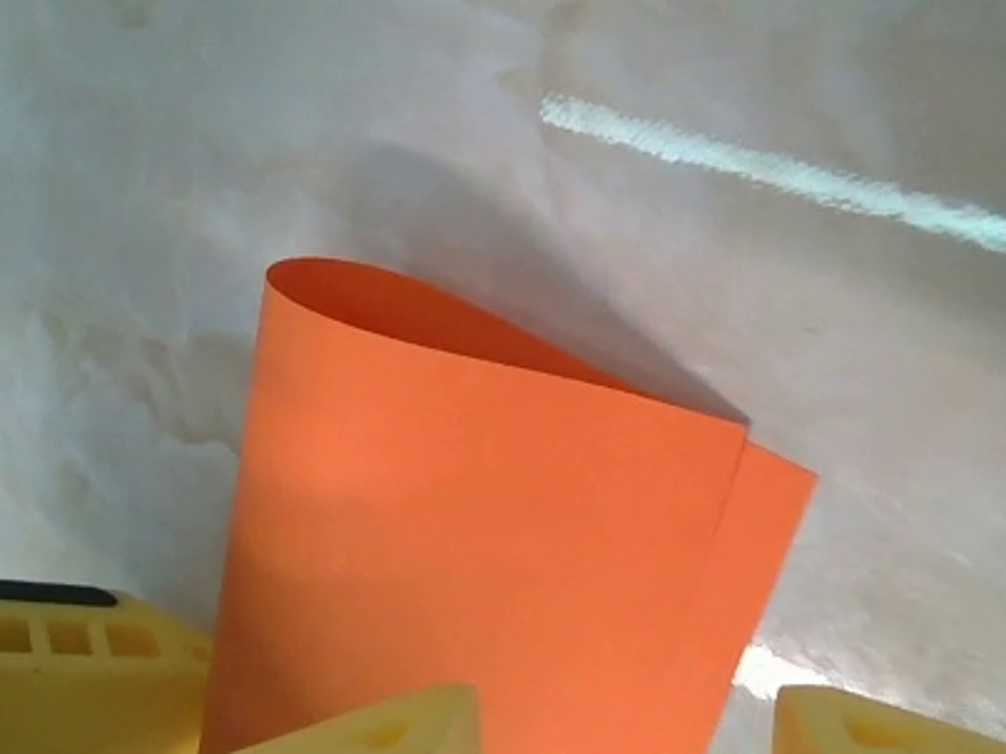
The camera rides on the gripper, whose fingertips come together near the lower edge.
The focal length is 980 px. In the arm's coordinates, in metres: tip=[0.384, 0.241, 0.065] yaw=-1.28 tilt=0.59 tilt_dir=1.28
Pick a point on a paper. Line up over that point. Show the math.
Paper: pixel (474, 576)
Going straight down, the gripper lands at: (813, 558)
Gap right in the image ~ -0.046 m
Gap up in the image ~ -0.004 m
Image right, in the arm's axes = (cos(yaw), sin(yaw)) = (cos(-1.28), sin(-1.28)) = (0.287, -0.958)
Image up, in the arm's axes = (-sin(yaw), cos(yaw)) = (0.958, 0.287)
Move = gap right * image right + gap up * image up = -0.046 * (0.287, -0.958) + (-0.004) * (0.958, 0.287) = (-0.017, 0.043) m
Target = tip + move = (0.384, 0.241) + (-0.017, 0.043) = (0.367, 0.284) m
Distance to move = sqrt((-0.017)**2 + 0.043**2) = 0.046 m
Lined up already (within 0.02 m)? 0.046 >= 0.02, so no
